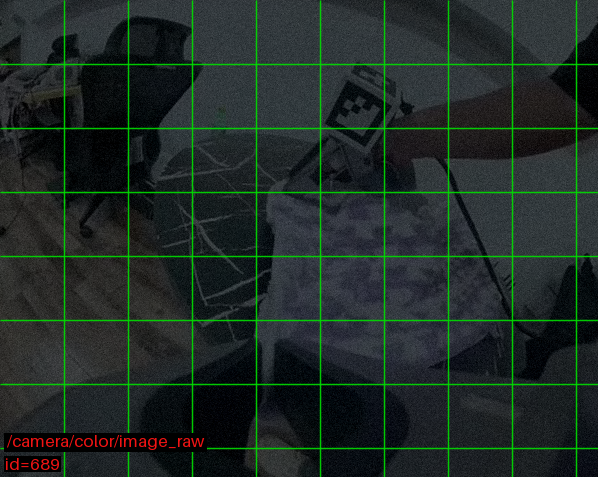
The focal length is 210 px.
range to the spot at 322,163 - 26.3 centimetres
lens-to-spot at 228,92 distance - 96.9 centimetres
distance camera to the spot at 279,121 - 101.5 centimetres
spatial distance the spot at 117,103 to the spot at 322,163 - 82.2 centimetres
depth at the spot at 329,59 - 80.2 centimetres
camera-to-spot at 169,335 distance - 69.9 centimetres
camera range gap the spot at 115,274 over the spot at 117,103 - 25.7 centimetres
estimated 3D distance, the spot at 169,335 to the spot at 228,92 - 124.6 centimetres
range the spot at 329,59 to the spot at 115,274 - 143.5 centimetres
